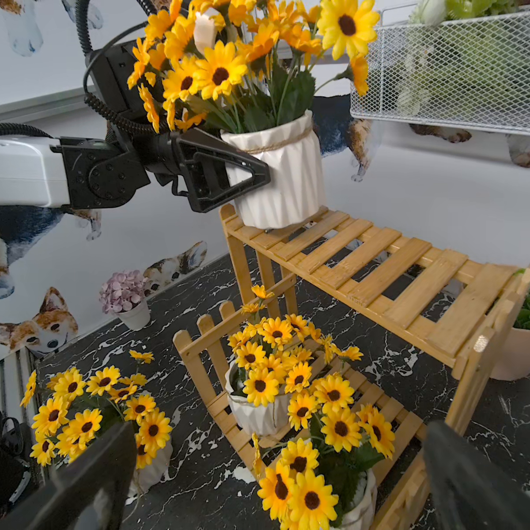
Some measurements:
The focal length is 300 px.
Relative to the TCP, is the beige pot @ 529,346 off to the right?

yes

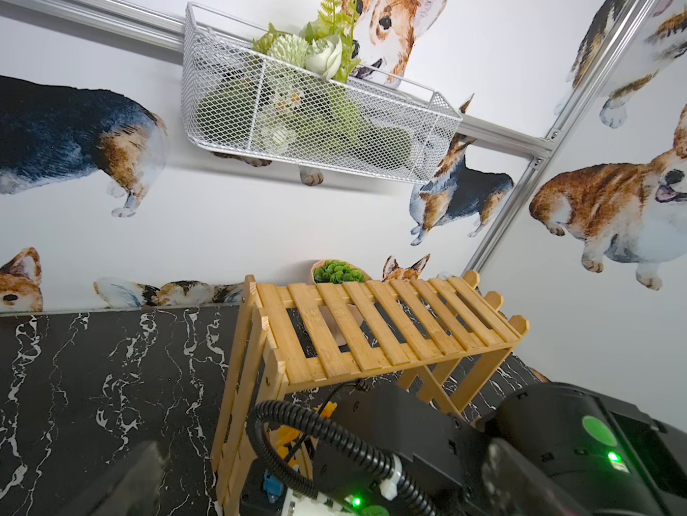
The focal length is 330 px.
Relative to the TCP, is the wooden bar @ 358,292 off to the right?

yes

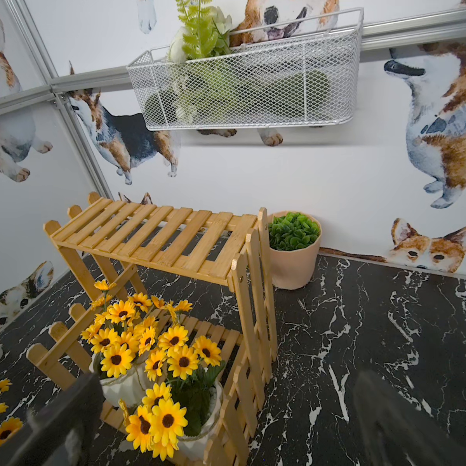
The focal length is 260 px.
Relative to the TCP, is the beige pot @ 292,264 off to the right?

yes

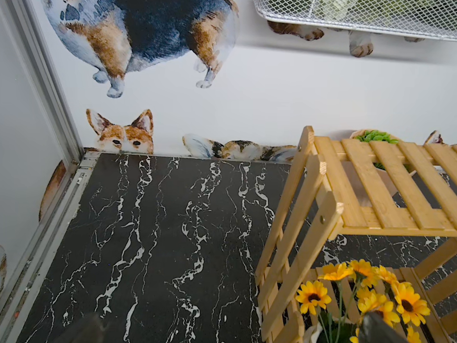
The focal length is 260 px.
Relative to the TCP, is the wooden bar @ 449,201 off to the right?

yes

